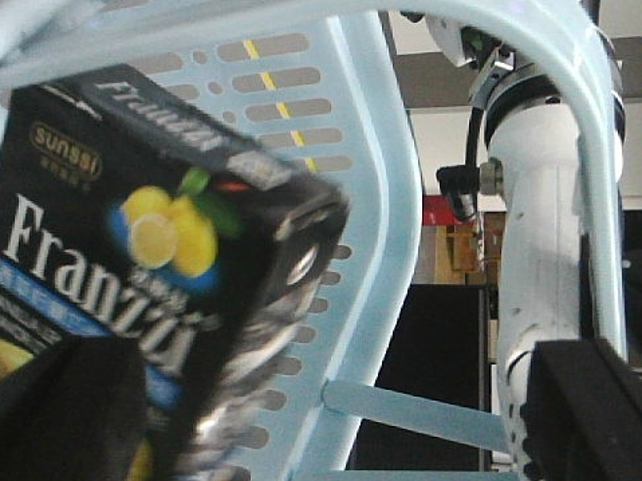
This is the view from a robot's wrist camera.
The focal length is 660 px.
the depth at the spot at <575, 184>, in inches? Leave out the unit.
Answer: 12.5
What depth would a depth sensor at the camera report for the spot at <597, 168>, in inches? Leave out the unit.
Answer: 6.8
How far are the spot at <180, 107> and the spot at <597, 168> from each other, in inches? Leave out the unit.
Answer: 4.8
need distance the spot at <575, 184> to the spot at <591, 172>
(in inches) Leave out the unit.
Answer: 5.9
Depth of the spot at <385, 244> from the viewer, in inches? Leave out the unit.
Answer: 14.2
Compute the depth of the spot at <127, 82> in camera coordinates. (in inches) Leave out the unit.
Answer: 8.1
